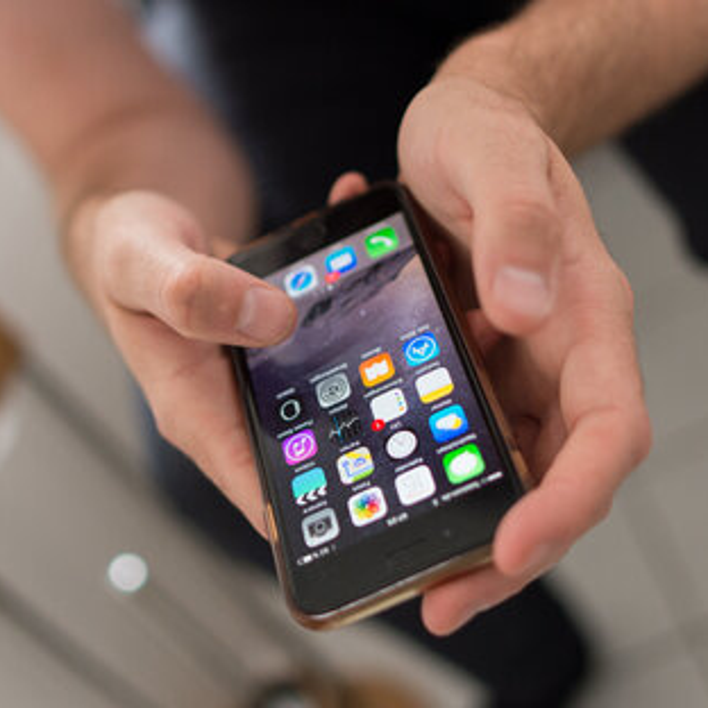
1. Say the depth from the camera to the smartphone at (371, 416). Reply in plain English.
Estimated at 325 millimeters.
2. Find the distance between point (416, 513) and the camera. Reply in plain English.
I'd estimate 314 millimeters.
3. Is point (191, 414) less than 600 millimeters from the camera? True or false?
True.
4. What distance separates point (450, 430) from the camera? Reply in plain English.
317 millimeters from the camera.
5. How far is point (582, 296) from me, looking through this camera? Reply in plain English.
I'd estimate 304 millimeters.
